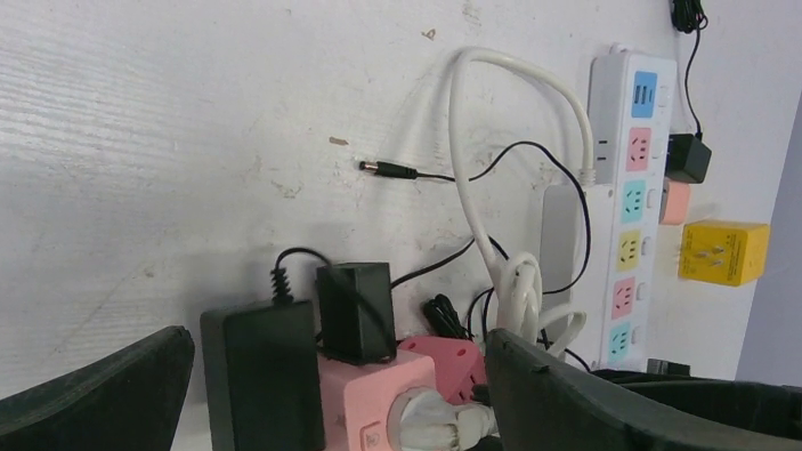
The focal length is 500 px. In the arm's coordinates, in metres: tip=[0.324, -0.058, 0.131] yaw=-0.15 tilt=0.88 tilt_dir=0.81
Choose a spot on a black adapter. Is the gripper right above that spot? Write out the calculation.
Black adapter: at (257, 336)
Spot straight below the gripper: (206, 272)
Gap right in the image ≈ 0.005 m
Gap up in the image ≈ -0.020 m
Image right, in the arm's axes = (cos(yaw), sin(yaw)) = (cos(-0.15), sin(-0.15)) = (0.989, -0.149)
Image up, in the arm's axes = (-sin(yaw), cos(yaw)) = (0.149, 0.989)
Move = gap right * image right + gap up * image up = 0.005 * (0.989, -0.149) + (-0.020) * (0.149, 0.989) = (0.002, -0.021) m
Target = tip + move = (0.324, -0.058) + (0.002, -0.021) = (0.326, -0.079) m
Distance to move = sqrt(0.002^2 + (-0.021)^2) = 0.021 m
Lined up (within 0.02 m)? 0.021 >= 0.02, so no
